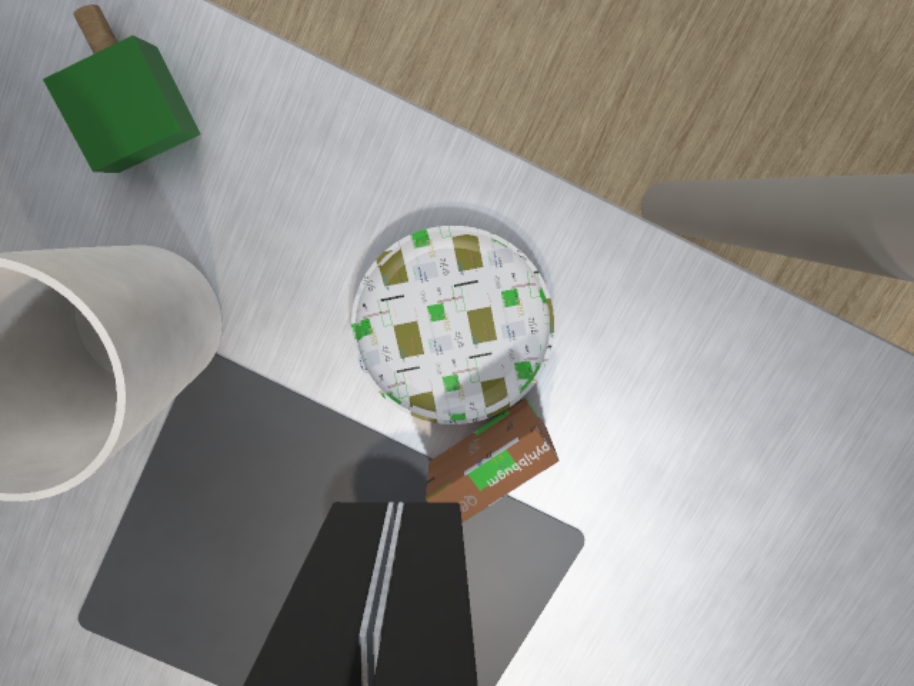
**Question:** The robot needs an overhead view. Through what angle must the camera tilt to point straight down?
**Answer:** Around 13 degrees

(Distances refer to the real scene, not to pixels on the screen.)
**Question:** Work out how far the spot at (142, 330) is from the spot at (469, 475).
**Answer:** Around 8.4 in

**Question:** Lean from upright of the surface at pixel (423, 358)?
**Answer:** Around 90 degrees

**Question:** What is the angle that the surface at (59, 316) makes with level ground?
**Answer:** Around 86 degrees

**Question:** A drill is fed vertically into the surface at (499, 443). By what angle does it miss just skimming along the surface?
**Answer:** Around 1 degree

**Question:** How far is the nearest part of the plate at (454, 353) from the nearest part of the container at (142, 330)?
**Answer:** Around 3.6 in

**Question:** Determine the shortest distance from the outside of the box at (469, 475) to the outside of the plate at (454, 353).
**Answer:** Around 0.2 in

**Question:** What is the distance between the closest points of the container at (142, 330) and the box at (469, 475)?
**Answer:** Around 6.7 in

